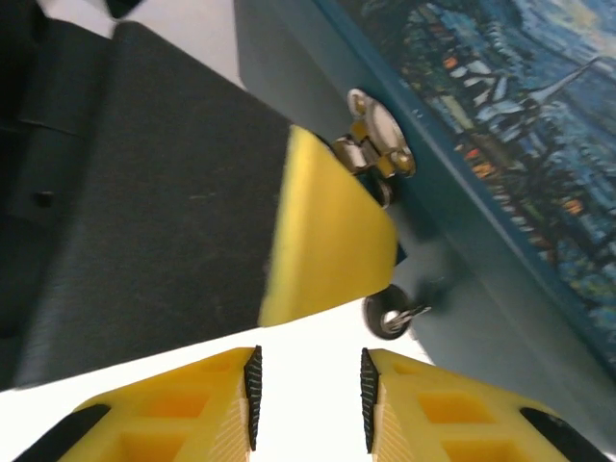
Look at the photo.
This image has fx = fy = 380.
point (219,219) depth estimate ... 60 millimetres
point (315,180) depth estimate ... 65 millimetres
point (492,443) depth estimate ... 58 millimetres
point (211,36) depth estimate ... 223 millimetres
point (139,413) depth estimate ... 63 millimetres
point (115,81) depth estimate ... 60 millimetres
